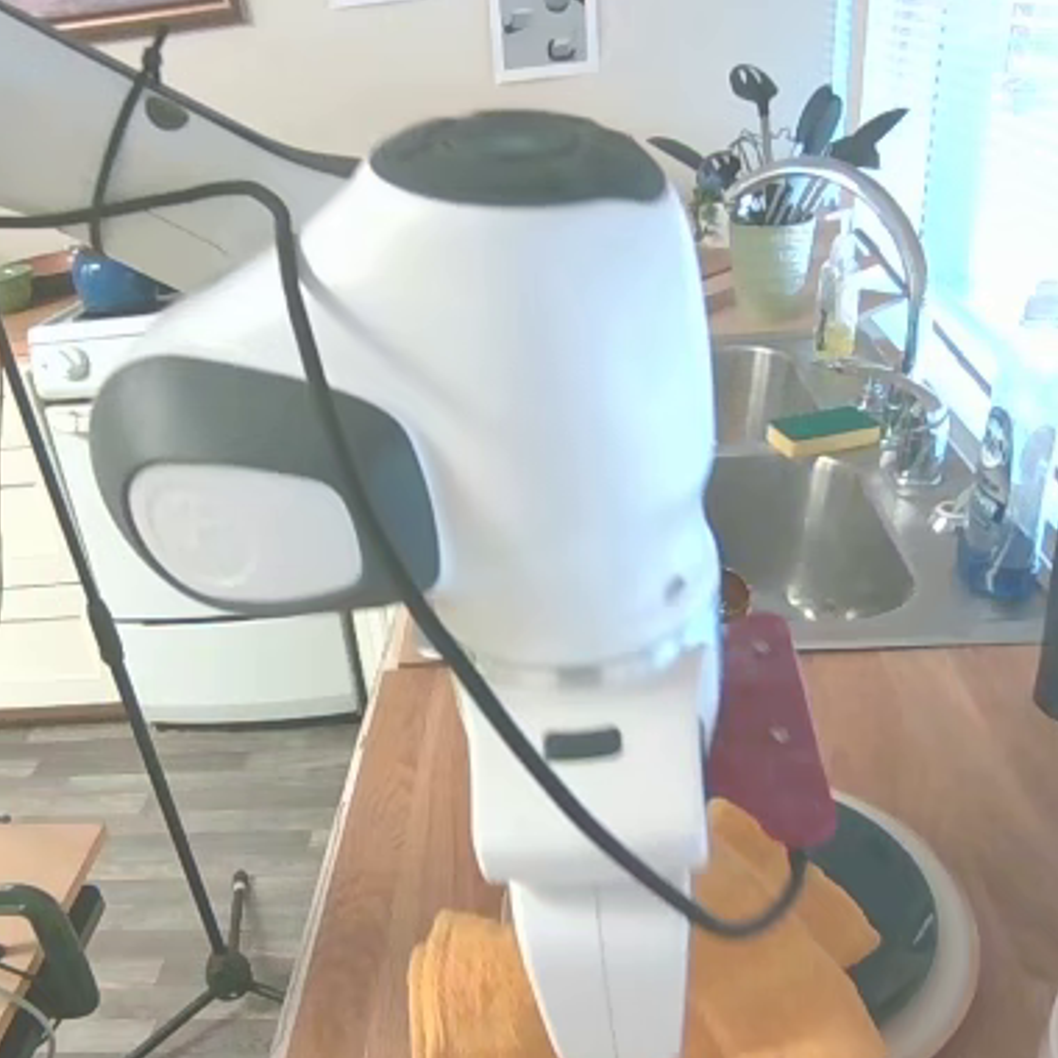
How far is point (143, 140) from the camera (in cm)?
36.0
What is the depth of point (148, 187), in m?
0.369
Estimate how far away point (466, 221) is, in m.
0.239
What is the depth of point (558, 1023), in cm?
31.9
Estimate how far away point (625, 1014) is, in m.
0.313
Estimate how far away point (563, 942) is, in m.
0.304
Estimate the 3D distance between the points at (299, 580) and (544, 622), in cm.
6.8
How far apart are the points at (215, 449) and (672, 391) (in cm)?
11.5
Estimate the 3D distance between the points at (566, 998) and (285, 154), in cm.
29.5
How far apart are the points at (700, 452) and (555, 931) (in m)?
0.137
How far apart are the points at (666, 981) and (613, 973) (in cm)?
1.5
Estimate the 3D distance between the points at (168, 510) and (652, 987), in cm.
19.0
